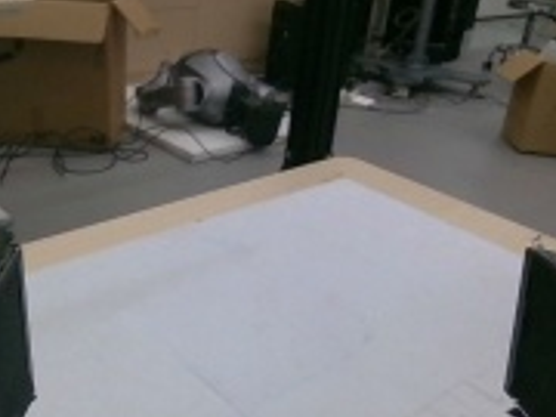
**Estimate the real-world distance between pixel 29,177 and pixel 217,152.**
Roughly 2.2 ft

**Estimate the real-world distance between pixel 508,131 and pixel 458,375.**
Roughly 8.9 ft

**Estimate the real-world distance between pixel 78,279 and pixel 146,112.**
Roughly 7.6 ft

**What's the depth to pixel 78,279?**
Roughly 1.6 ft

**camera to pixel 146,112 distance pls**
Roughly 8.9 ft

